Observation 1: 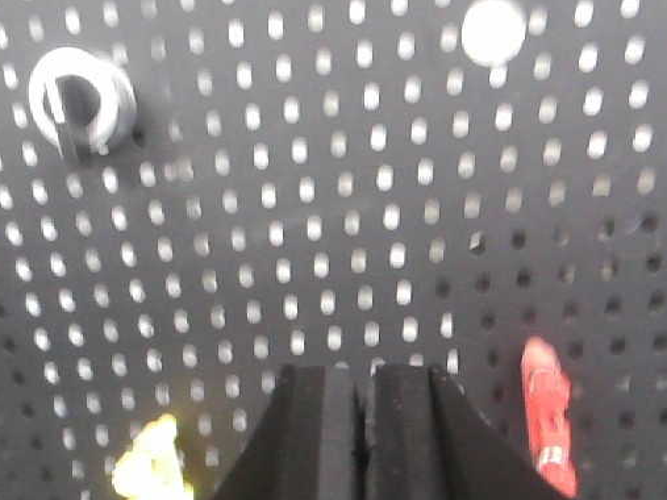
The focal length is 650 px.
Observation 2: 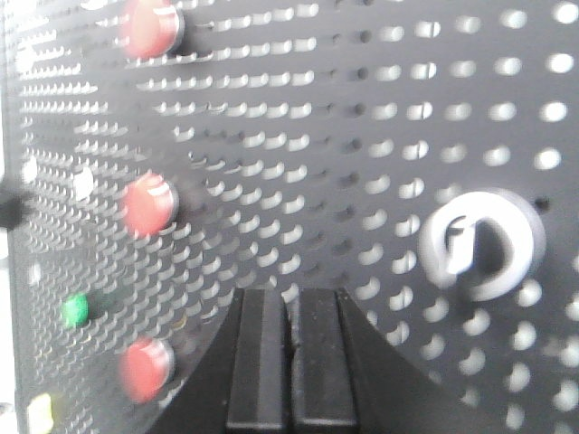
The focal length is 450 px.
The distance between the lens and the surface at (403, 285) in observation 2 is 18.7 centimetres.
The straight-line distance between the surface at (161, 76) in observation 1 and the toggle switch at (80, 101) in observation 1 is 3.2 centimetres.
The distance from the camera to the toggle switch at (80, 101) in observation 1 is 25.6 centimetres.
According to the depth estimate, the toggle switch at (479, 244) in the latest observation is 15.7 centimetres from the camera.
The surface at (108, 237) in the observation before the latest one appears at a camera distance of 28.0 centimetres.
